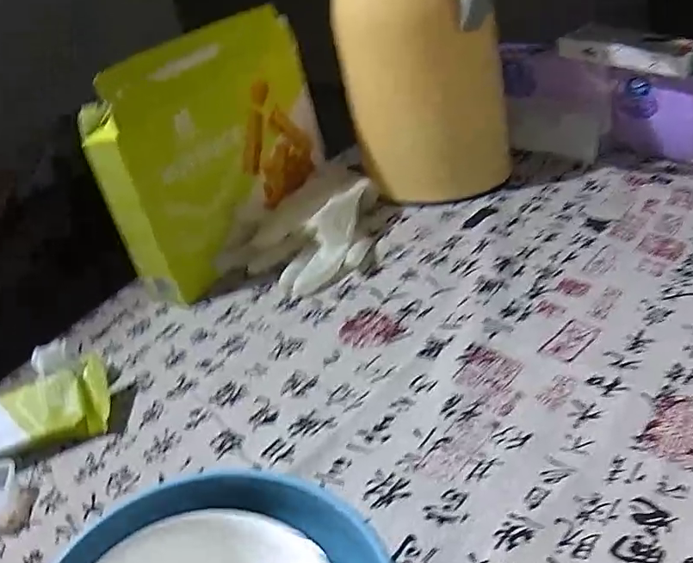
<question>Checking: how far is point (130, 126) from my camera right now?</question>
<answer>The camera is 0.454 m from point (130, 126).</answer>
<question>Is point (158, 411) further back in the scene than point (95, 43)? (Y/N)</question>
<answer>N</answer>
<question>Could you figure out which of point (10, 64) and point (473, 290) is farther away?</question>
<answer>I'd go with point (10, 64).</answer>
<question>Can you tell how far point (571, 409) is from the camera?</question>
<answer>Estimated at 0.346 m.</answer>
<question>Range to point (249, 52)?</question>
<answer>Roughly 0.545 m.</answer>
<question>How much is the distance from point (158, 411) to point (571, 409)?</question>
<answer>That's roughly 0.266 m.</answer>
